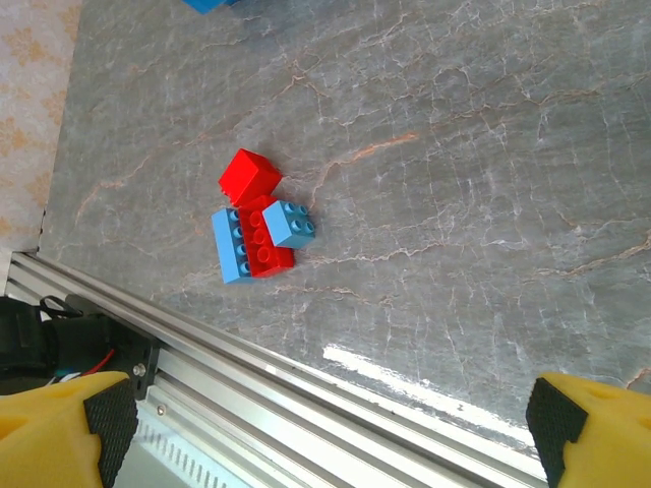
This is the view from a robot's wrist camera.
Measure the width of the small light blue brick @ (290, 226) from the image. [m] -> 0.035 meters
